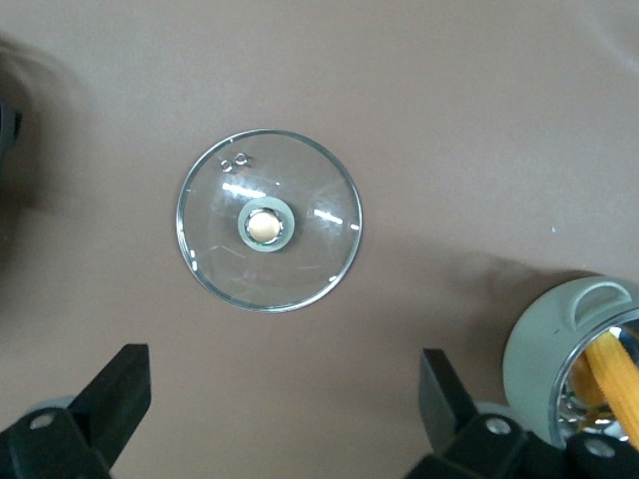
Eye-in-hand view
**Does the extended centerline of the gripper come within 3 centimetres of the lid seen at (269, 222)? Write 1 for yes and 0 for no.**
0

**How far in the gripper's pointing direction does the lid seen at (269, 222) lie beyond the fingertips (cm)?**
Around 38.8 centimetres.

